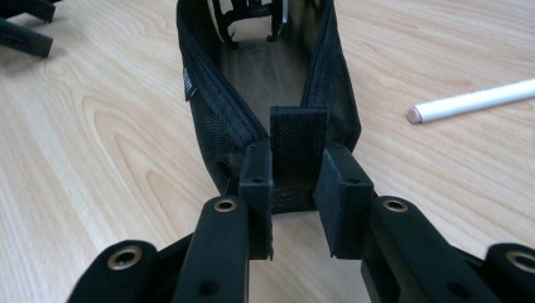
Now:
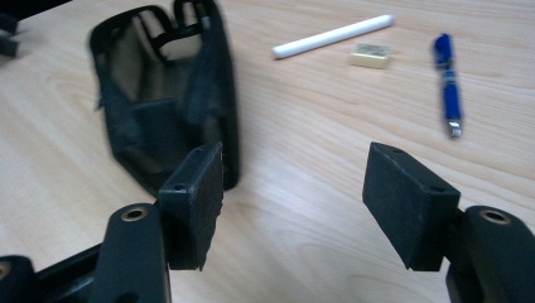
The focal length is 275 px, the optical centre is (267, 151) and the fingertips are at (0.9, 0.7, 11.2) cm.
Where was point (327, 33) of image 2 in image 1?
[493, 90]
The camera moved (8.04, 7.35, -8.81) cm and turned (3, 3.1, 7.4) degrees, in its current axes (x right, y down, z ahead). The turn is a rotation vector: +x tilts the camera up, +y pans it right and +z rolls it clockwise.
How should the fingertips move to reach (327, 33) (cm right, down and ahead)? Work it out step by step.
Same point in image 1: (493, 90)
Lens distortion: small
Without the rotation = (493, 90) rotated by (-3, -3.1, -7.4) degrees = (458, 81)
Disparity in x = 458 - 327 = 131 px
Pixels from centre = 458 - 267 = 191 px
Depth = (focal length · move right - pixels from centre · move ahead) / disparity = (275 · 8.04 - 191 · (-8.81)) / 131 = (2211 - (-1682.71)) / 131 = 3893.71 / 131 = 29.7 cm
Right of the camera = (x - centre x) · depth / focal length = (327 - 267) · 29.7 / 275 = 6.5 cm
Down from the camera = (y - centre y) · depth / focal length = (33 - 151) · 29.7 / 275 = -12.7 cm
Offset = (right, down, depth) - fingertips = (6.5, -12.7, 29.7) - (0.9, 0.7, 11.2) = (5.6, -13.4, 18.5) cm
If I closed now, would that point be between the fingertips? no
